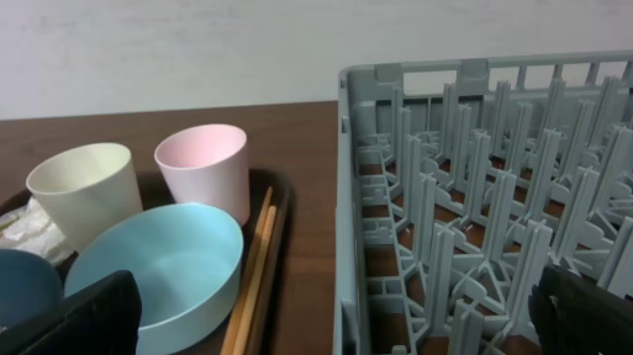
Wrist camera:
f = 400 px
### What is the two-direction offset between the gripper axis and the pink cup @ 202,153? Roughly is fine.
left: 12 cm, then down: 8 cm

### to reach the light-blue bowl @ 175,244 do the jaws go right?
nope

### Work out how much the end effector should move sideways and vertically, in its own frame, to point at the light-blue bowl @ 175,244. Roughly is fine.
left: 13 cm, then down: 14 cm

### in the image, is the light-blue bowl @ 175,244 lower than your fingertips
nope

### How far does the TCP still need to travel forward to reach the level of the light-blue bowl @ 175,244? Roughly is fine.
approx. 20 cm

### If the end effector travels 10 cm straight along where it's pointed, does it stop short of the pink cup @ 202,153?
yep

